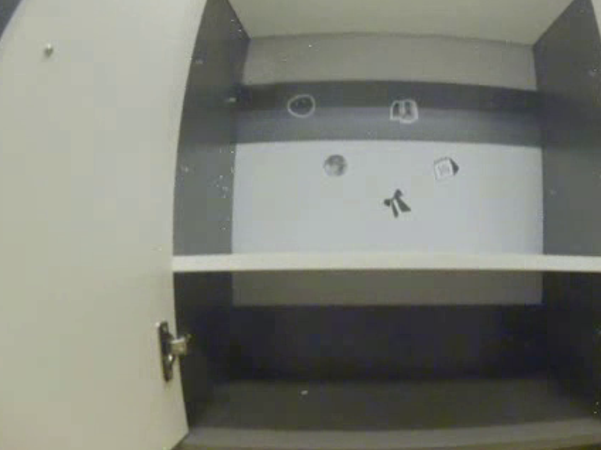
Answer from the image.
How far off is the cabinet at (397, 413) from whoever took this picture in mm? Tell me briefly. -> The depth is 471 mm.
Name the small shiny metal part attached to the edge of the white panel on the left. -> a hinge
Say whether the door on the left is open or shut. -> open
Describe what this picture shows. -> A cupboard with dark side walls, a pale shelf and a white door on the left, with a few small sticker-like shapes on its back.
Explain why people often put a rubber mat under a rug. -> It helps stop the rug from slipping on the floor.
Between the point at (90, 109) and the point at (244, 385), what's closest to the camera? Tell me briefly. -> Looks like the point at (90, 109).
